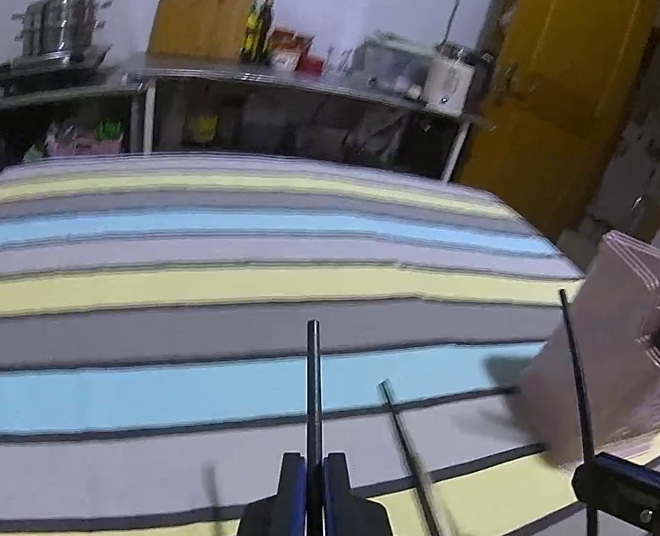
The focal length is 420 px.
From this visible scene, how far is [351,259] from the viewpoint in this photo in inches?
15.49

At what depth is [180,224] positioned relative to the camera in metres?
0.39

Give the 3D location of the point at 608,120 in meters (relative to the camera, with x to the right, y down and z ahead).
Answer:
(1.332, -0.797, 1.648)

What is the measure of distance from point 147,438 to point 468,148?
1601 millimetres

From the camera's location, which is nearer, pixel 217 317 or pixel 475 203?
pixel 217 317

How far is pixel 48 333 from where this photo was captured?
0.24m

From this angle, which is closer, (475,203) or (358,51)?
(475,203)

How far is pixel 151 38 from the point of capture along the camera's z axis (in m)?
1.26

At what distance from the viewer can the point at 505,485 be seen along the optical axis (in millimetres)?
222

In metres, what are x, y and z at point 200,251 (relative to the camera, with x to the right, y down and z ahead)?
(-0.110, -0.017, 0.353)

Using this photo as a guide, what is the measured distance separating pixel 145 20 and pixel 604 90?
6.231 ft

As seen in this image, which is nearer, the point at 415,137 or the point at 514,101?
the point at 514,101

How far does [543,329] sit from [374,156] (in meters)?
1.39

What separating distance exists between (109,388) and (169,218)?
212mm

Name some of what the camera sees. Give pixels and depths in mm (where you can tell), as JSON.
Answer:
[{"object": "striped cloth", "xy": [82, 399], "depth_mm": 207}, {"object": "black chopstick", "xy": [313, 399]}]

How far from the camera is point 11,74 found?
2.705 feet

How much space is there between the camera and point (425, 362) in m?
0.30

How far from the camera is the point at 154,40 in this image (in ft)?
4.14
